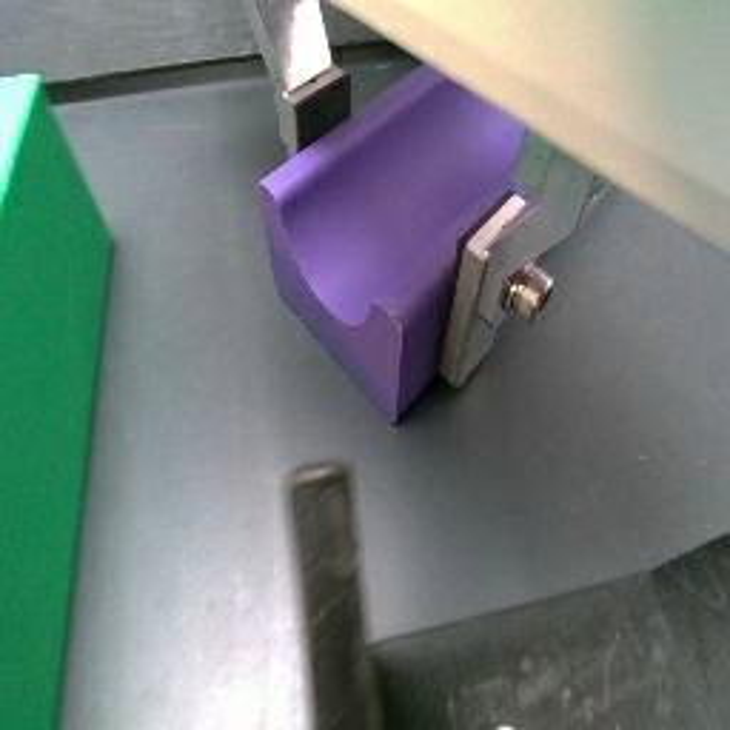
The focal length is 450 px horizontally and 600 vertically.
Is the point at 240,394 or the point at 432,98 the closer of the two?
the point at 240,394

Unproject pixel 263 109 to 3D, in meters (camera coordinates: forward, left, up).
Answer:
(0.213, 0.044, 0.093)

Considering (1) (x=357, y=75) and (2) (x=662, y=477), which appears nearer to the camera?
(2) (x=662, y=477)

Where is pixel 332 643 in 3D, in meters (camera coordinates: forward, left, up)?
(0.106, 0.006, -0.049)

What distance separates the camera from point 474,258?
0.110 m

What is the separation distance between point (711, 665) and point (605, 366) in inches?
2.65

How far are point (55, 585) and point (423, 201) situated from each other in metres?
0.138

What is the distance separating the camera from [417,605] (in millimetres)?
110

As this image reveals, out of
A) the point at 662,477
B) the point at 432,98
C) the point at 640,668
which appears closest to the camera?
the point at 640,668

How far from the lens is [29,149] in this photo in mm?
125

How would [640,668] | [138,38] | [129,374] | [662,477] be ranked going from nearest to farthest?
[640,668], [662,477], [129,374], [138,38]

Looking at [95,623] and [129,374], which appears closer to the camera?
[95,623]

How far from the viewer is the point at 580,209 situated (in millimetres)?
99

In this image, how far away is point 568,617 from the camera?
0.102 meters

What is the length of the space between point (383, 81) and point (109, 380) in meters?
0.164

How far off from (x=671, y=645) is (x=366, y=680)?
6.8cm

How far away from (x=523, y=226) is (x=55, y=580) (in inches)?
5.24

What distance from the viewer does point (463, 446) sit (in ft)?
0.426

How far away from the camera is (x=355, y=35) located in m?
0.221

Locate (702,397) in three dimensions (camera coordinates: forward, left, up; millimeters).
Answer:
(135, -106, -7)

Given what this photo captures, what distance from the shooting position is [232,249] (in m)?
0.170

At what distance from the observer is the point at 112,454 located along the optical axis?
13.1 cm

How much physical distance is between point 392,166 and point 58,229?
0.355 feet
